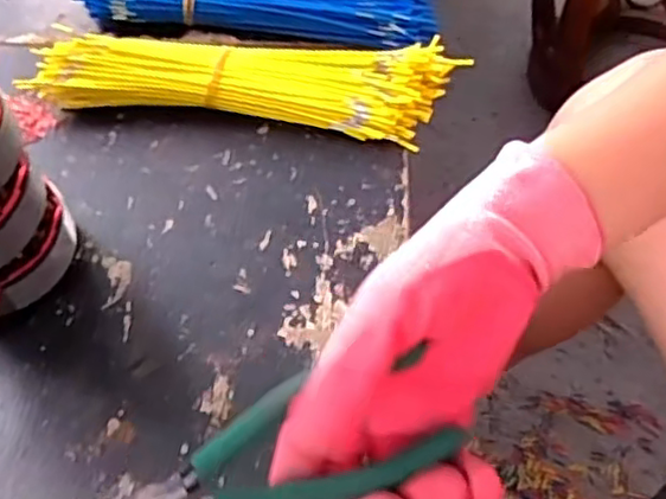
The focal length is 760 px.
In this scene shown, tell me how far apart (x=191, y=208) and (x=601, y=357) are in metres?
0.72

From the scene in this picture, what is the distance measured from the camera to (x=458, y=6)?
1.39 metres

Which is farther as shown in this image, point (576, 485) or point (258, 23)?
point (576, 485)

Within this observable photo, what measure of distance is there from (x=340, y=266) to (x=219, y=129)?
0.14 metres

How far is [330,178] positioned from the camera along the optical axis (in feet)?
1.50

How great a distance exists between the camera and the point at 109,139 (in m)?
0.49

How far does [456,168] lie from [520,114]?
167 mm

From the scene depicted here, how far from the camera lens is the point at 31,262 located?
395 millimetres

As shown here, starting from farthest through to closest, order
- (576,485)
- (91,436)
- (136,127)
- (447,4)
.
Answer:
(447,4) > (576,485) > (136,127) > (91,436)

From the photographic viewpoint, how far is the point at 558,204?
30.4 cm

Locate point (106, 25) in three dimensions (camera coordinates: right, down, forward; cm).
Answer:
(-16.5, -16.2, 54.1)

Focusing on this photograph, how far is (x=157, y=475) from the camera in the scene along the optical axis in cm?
35.3

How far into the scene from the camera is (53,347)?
0.40 m

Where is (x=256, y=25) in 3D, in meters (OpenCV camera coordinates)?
(-0.055, -0.157, 0.531)

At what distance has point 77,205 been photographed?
457mm

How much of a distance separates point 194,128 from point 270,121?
1.99 inches

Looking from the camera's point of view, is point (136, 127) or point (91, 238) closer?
point (91, 238)

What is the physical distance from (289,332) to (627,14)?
3.803ft

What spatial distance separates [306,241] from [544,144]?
0.16 meters

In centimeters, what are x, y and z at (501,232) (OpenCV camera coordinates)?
(6.2, -0.6, 28.8)

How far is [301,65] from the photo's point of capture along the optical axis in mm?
482

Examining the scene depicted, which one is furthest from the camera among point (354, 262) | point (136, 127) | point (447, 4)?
point (447, 4)

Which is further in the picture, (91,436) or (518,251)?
(91,436)
